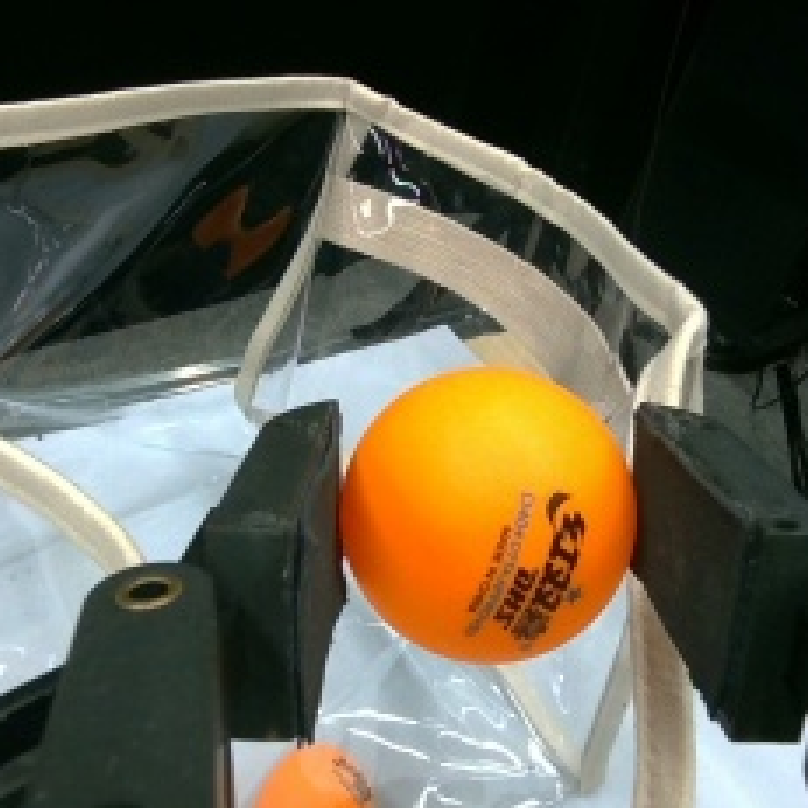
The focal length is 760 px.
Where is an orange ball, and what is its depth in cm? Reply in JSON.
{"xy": [316, 802], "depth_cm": 24.1}
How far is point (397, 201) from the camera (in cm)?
29.1
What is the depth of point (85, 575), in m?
0.326
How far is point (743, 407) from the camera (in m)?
1.492
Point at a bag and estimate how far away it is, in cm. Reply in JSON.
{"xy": [22, 295], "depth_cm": 24.4}
